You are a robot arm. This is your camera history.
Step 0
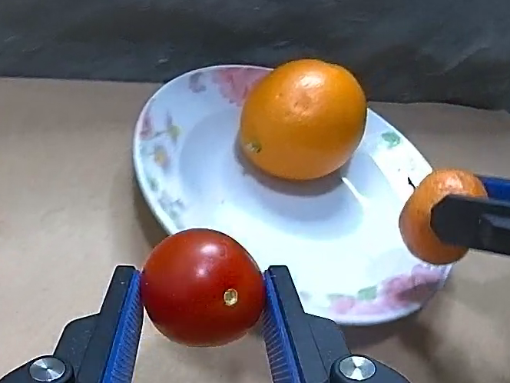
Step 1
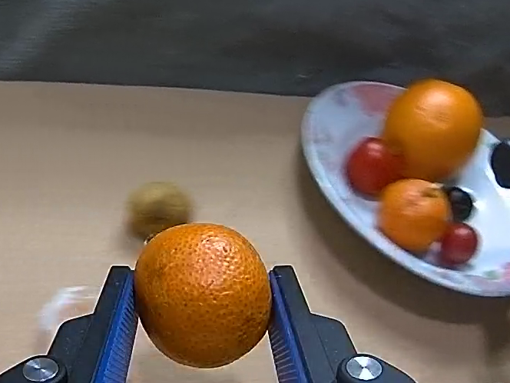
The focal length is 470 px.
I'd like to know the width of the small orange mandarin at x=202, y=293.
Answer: 31 mm.
